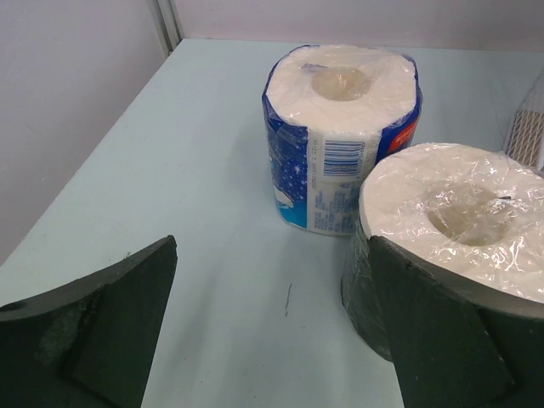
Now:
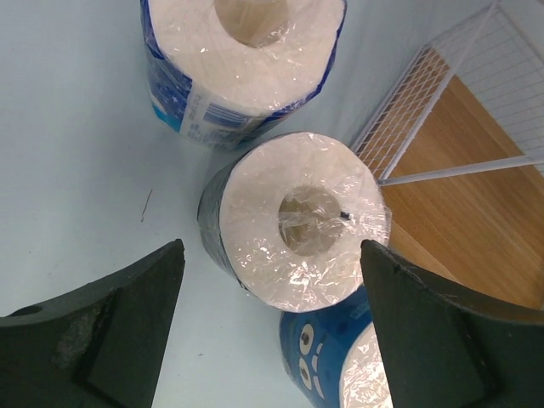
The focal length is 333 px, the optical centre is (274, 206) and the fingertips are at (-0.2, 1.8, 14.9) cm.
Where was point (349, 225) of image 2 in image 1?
[517, 204]
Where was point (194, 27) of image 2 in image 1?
[302, 100]
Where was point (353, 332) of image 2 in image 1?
out of view
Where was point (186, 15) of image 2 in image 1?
[295, 96]
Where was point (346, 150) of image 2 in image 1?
[471, 147]
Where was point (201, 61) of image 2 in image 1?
[312, 114]
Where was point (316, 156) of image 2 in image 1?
[442, 157]
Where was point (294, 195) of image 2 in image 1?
[434, 190]
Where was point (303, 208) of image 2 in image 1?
[450, 199]
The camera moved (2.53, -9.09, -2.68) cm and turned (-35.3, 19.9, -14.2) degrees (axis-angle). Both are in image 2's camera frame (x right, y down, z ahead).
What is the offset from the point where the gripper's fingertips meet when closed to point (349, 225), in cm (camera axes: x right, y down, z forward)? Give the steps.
In image 1: (517, 204)
Lens distortion: small
Corrected for the turn = (517, 204) rotated by (35.3, -19.9, 14.2) degrees = (410, 41)
Parallax in y = 41 − 225 = -184 px
Pixels from centre = 41 − 206 = -165 px
Depth = (focal length × move down − pixels from centre × move ahead) ÷ parallax = (333 × (-9.09) − (-165) × (-2.68)) ÷ (-184) = (-3026.97 − 442.2) ÷ (-184) = -3469.17 ÷ (-184) = 18.9 cm
Right of the camera = (x − centre x) × depth ÷ focal length = (349 − 274) × 18.9 ÷ 333 = 4.3 cm
Down from the camera = (y − centre y) × depth ÷ focal length = (225 − 206) × 18.9 ÷ 333 = 1.1 cm
Offset = (right, down, depth) − fingertips = (4.3, 1.1, 18.9) − (-0.2, 1.8, 14.9) = (4.5, -0.7, 4.0) cm
Is that point where the fingertips would close? no
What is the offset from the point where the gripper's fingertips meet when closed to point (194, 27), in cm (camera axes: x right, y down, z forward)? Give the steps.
In image 1: (302, 100)
Lens distortion: small
Corrected for the turn = (302, 100) rotated by (35.3, -19.9, 14.2) degrees = (241, -240)
Parallax in y = -240 − 27 = -267 px
Pixels from centre = -240 − 206 = -446 px
Depth = (focal length × move down − pixels from centre × move ahead) ÷ parallax = (333 × (-9.09) − (-446) × (-2.68)) ÷ (-267) = (-3026.97 − 1195.28) ÷ (-267) = -4222.25 ÷ (-267) = 15.8 cm
Right of the camera = (x − centre x) × depth ÷ focal length = (194 − 274) × 15.8 ÷ 333 = -3.8 cm
Down from the camera = (y − centre y) × depth ÷ focal length = (27 − 206) × 15.8 ÷ 333 = -8.5 cm
Offset = (right, down, depth) − fingertips = (-3.8, -8.5, 15.8) − (-0.2, 1.8, 14.9) = (-3.6, -10.3, 0.9) cm
Is that point where the fingertips would close? no
